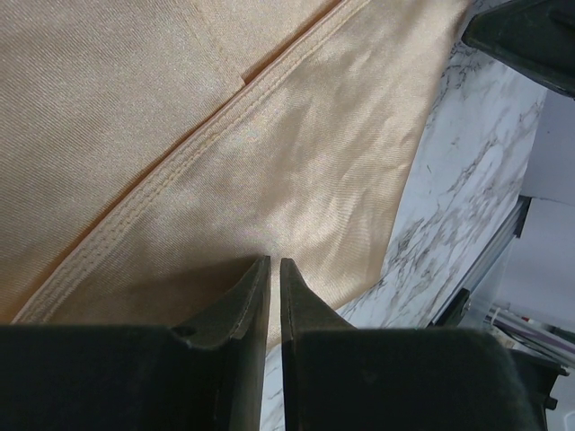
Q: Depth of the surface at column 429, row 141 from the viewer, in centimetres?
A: 24.7 centimetres
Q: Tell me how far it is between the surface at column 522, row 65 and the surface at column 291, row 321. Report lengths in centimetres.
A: 18.0 centimetres
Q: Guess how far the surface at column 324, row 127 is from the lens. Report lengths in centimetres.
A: 15.7 centimetres
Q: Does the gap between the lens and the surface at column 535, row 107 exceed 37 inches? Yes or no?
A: no
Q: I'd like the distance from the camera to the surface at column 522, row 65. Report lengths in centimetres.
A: 17.4 centimetres
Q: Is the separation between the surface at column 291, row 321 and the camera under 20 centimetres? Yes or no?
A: yes
